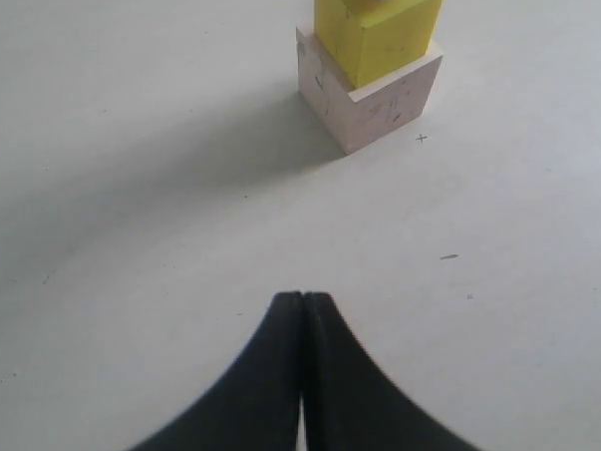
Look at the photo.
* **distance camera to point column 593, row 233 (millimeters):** 381
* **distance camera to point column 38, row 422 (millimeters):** 343
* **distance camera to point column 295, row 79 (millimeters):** 443
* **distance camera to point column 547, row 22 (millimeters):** 458
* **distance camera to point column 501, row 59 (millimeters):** 444
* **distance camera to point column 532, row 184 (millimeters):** 398
